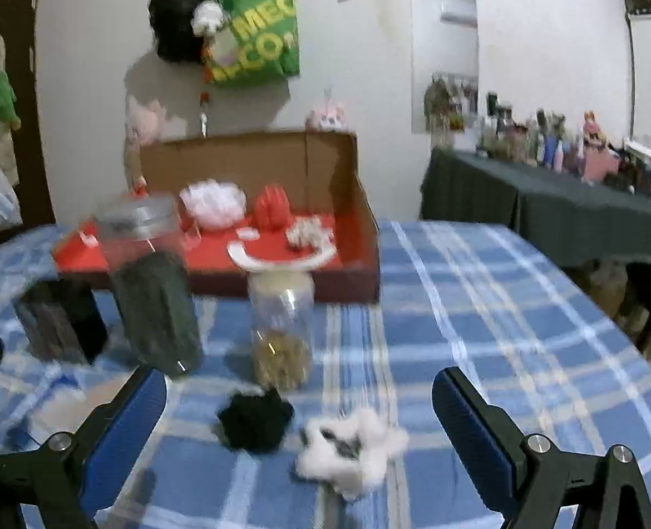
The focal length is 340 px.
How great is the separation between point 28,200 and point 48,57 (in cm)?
73.6

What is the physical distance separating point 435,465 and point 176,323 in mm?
190

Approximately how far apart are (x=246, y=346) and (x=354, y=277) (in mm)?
111

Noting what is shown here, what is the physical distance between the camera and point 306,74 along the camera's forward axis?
1184 mm

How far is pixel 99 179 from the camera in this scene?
4.370 ft

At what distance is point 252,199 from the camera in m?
0.540

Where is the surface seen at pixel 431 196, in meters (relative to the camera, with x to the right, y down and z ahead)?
(0.427, -0.273, 1.316)

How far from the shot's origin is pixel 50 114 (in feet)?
3.804

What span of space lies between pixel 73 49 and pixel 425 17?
5.111 ft

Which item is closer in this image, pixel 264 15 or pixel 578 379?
pixel 578 379

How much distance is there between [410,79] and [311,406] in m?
1.329

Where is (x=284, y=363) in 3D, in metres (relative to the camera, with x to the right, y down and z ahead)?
(-0.027, 0.065, 0.217)

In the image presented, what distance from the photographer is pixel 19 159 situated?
1063 millimetres

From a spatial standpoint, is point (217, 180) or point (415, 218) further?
point (415, 218)

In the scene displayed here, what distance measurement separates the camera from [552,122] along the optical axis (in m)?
1.114

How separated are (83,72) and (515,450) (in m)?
1.792

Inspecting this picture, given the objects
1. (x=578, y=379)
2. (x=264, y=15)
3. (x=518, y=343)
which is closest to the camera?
(x=578, y=379)

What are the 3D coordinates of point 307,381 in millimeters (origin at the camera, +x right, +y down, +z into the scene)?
(-12, 83, 234)

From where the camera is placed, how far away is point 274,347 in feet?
0.693

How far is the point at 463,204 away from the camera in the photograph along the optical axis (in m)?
1.032

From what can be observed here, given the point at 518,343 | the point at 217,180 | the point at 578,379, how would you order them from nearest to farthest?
1. the point at 578,379
2. the point at 518,343
3. the point at 217,180

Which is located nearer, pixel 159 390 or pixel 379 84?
pixel 159 390

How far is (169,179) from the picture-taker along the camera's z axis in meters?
0.519
